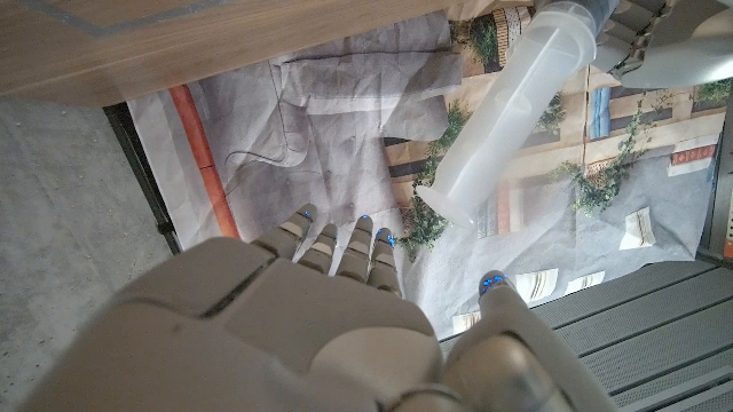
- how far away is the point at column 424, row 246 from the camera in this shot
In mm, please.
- I'd estimate 707mm.
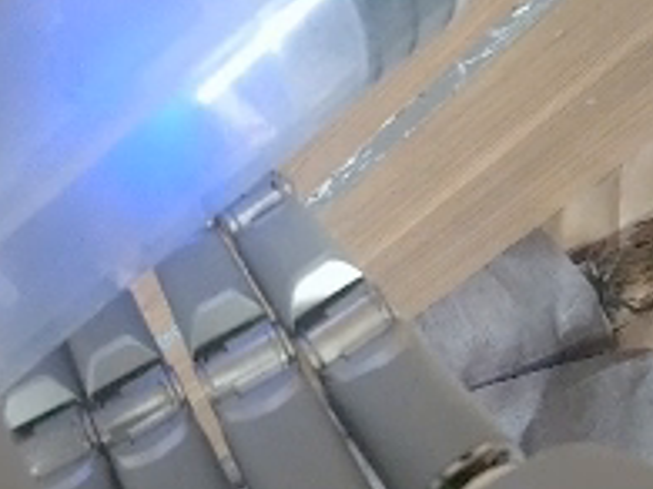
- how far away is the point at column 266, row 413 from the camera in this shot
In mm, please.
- I'd estimate 112mm.
